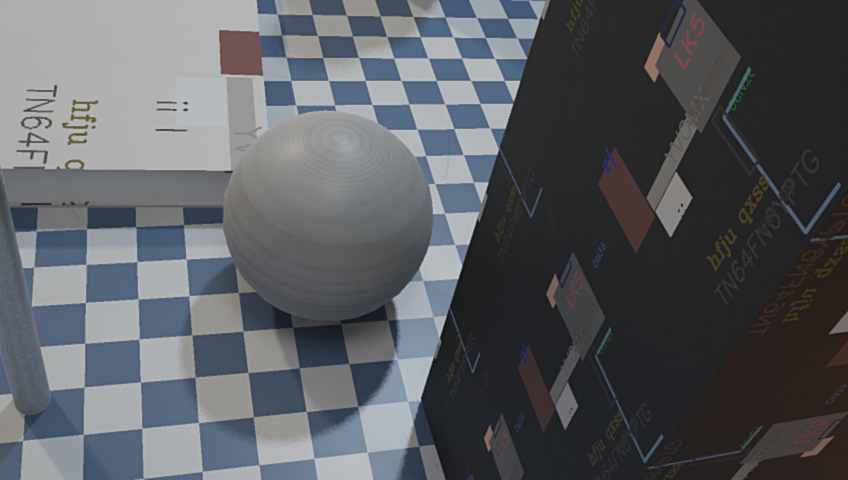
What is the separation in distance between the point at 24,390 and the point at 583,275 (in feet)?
0.463

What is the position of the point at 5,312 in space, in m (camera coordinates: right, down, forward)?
(-0.090, 0.016, 0.195)

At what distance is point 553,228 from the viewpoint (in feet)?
0.528

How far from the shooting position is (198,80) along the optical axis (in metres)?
0.297

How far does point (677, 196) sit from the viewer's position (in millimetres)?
124

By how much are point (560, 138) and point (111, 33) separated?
0.204 meters

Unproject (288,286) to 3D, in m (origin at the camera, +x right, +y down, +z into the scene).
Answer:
(-0.034, 0.012, 0.229)

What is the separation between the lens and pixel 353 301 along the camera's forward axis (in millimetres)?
233

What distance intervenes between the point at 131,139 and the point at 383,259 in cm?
9.6

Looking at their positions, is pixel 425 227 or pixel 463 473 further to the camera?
pixel 425 227

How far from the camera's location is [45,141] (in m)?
0.267

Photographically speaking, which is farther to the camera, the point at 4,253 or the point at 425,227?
the point at 425,227

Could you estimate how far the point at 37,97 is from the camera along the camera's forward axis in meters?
0.278

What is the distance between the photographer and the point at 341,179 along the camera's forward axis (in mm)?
222

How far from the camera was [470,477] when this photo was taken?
0.701 ft

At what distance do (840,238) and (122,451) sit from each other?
0.178m

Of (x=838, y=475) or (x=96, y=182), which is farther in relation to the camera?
(x=96, y=182)

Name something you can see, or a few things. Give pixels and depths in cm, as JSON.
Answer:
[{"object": "ball", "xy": [328, 215], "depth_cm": 22.0}]
